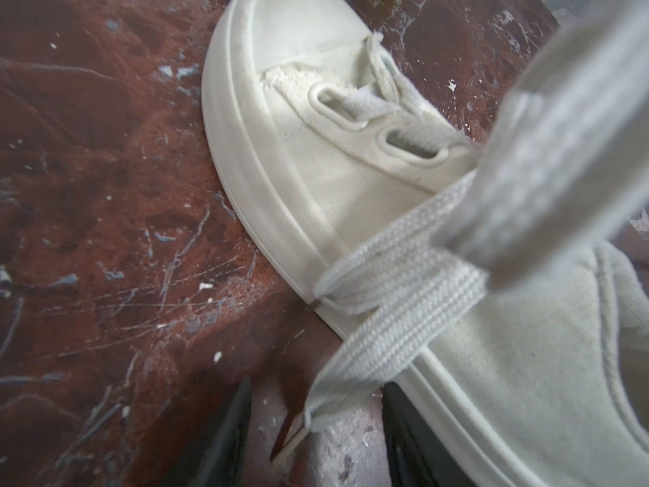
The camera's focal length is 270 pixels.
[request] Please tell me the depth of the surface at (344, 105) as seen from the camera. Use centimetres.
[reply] Depth: 10 cm.
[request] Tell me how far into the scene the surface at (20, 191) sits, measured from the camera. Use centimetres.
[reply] Its depth is about 9 cm.
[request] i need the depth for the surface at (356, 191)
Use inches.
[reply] Depth: 4 in.
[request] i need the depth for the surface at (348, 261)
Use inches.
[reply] Depth: 3 in.
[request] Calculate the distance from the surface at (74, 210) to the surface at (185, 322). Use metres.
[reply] Roughly 0.06 m in a straight line.
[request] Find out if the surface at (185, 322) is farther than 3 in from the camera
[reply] Yes
